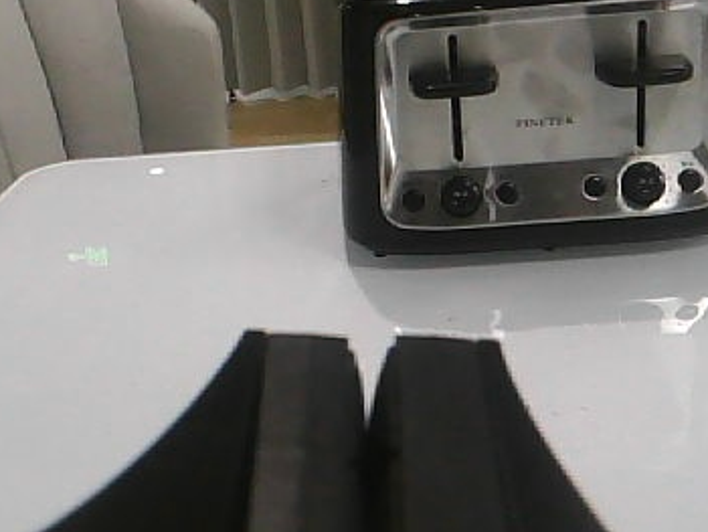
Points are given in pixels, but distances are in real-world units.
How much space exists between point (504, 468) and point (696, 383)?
430 mm

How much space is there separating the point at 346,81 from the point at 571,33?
0.462ft

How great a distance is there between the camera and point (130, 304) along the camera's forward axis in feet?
2.088

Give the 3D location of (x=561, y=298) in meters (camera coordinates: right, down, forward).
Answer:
(0.123, 0.019, 0.592)

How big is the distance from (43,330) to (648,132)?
0.392 m

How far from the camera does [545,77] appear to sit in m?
0.602

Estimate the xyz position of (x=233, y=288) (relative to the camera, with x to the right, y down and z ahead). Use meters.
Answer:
(-0.078, 0.014, 0.645)

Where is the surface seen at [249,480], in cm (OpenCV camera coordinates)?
(-0.9, 1.9, 9.1)

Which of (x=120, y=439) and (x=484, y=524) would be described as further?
(x=120, y=439)

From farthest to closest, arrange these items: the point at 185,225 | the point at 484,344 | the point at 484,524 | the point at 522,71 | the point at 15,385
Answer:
the point at 185,225, the point at 522,71, the point at 15,385, the point at 484,344, the point at 484,524

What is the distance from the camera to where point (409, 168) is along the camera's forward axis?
0.629 metres

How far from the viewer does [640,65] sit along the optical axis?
59.2cm

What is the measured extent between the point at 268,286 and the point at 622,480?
0.285 metres

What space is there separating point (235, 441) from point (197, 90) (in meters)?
1.541

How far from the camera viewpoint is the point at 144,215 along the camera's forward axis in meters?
0.788

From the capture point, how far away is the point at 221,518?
83 mm

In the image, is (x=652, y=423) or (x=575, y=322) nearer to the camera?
(x=652, y=423)

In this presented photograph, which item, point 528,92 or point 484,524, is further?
point 528,92

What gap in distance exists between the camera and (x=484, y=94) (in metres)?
0.595

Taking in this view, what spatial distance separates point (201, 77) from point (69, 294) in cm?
97.7

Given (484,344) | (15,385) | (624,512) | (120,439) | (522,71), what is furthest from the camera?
(522,71)

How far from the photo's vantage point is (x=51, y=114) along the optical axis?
1.508 m

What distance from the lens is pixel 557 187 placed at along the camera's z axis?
0.623 m
